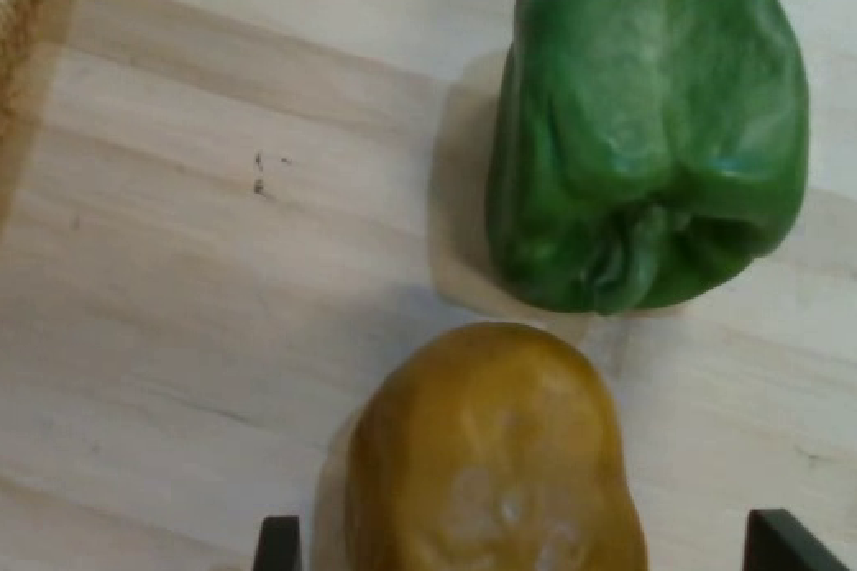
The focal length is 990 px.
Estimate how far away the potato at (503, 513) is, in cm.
21.1
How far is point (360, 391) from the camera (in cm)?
25.2
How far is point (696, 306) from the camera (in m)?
0.26
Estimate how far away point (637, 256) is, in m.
0.23
